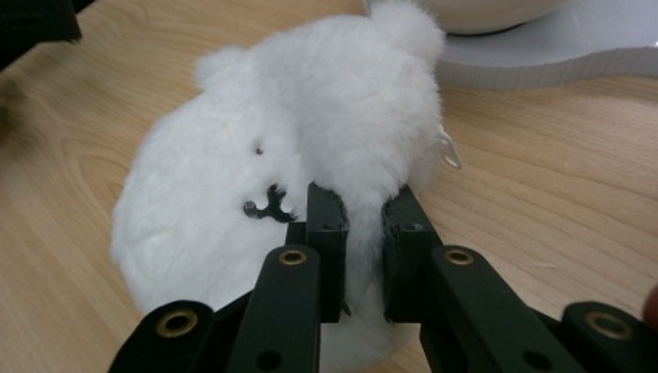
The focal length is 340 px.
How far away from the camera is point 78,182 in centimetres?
20.4

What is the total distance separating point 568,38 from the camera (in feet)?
0.538

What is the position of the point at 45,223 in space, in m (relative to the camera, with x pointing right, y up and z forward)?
(-0.163, -0.021, 0.193)

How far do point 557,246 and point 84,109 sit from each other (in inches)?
11.76

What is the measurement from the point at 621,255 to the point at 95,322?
222mm

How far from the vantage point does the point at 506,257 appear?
132 millimetres

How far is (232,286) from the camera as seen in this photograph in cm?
10.2

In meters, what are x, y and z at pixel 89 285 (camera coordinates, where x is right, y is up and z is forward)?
(-0.118, -0.049, 0.166)

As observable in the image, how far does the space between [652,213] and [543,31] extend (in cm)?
9.8

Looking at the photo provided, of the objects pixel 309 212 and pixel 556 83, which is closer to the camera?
pixel 309 212

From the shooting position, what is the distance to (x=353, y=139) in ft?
0.297

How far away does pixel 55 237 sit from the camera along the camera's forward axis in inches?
7.33

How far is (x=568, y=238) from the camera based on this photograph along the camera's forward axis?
0.131 m

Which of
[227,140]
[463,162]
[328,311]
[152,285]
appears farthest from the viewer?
[463,162]

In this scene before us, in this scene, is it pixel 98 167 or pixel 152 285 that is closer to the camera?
pixel 152 285

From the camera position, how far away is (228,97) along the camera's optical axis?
14.8cm

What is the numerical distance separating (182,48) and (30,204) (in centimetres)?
14.4

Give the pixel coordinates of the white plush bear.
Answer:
(295, 156)
